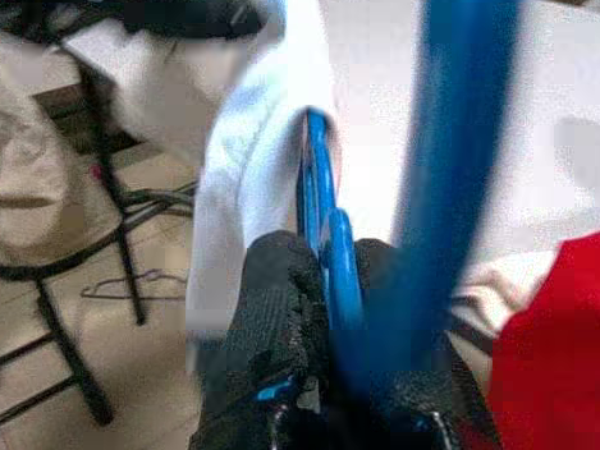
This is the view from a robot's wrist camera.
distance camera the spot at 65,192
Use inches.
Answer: The z-distance from the camera to the spot at 65,192 is 31.0 in.
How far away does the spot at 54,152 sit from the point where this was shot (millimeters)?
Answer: The spot at 54,152 is at a depth of 752 mm.
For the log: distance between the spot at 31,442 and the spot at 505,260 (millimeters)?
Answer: Taking depth into account, the spot at 31,442 and the spot at 505,260 are 972 mm apart.
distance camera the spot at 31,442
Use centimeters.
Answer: The spot at 31,442 appears at a camera distance of 93.9 cm.
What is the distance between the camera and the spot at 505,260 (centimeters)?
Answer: The estimated depth of the spot at 505,260 from the camera is 29.6 cm.
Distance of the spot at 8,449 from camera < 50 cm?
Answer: no
